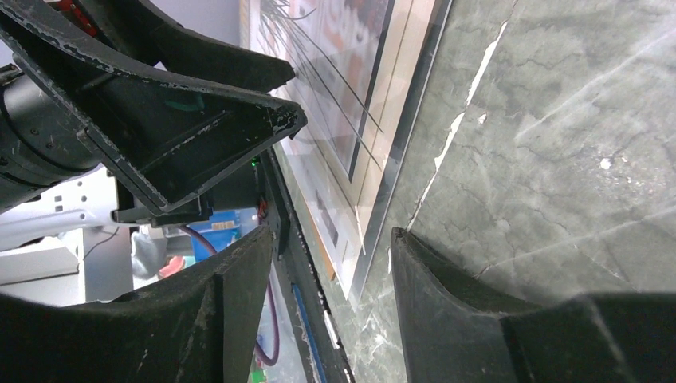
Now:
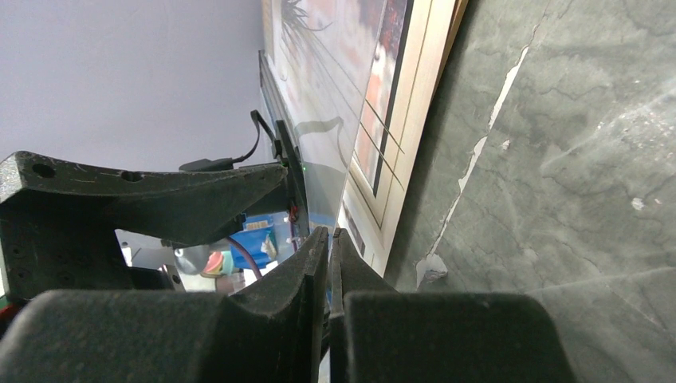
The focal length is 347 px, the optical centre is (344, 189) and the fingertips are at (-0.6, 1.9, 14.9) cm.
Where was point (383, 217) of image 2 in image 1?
[358, 202]
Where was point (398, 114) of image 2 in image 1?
[379, 93]
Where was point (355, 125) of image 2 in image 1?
[335, 110]
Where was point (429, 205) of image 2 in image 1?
[404, 187]
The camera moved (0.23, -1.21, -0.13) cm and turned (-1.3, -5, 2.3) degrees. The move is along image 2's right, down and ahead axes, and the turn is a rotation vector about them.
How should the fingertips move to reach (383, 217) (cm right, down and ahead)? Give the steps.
Match in image 1: (358, 202)
Lens distortion: small
Without the rotation = (358, 202) rotated by (1.3, 5, -2.3) degrees = (389, 193)
Shift in y = 193 - 217 = -24 px
Pixels from centre = 193 - 189 = 4 px
Depth = (focal length * move down - pixels from centre * move ahead) / shift = (347 * (-1.21) - 4 * (-0.13)) / (-24) = (-419.87 - (-0.52)) / (-24) = -419.35 / (-24) = 17.5 cm
Right of the camera = (x - centre x) * depth / focal length = (383 - 344) * 17.5 / 347 = 2.0 cm
Down from the camera = (y - centre y) * depth / focal length = (217 - 189) * 17.5 / 347 = 1.4 cm
From the fingertips = (right, down, depth) - fingertips = (2.0, 1.4, 17.5) - (-0.6, 1.9, 14.9) = (2.6, -0.5, 2.6) cm
Would the fingertips close on that exact spot? no
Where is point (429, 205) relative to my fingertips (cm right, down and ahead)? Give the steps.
Match in image 1: (404, 187)
Lens distortion: small
Without the rotation = (404, 187) rotated by (1.3, 5, -2.3) degrees = (435, 176)
Shift in y = 176 - 205 = -29 px
Pixels from centre = 176 - 189 = -13 px
Depth = (focal length * move down - pixels from centre * move ahead) / shift = (347 * (-1.21) - (-13) * (-0.13)) / (-29) = (-419.87 - 1.69) / (-29) = -421.56 / (-29) = 14.5 cm
Right of the camera = (x - centre x) * depth / focal length = (429 - 344) * 14.5 / 347 = 3.6 cm
Down from the camera = (y - centre y) * depth / focal length = (205 - 189) * 14.5 / 347 = 0.7 cm
From the fingertips = (right, down, depth) - fingertips = (3.6, 0.7, 14.5) - (-0.6, 1.9, 14.9) = (4.2, -1.2, -0.4) cm
Would the fingertips close on that exact spot? maybe
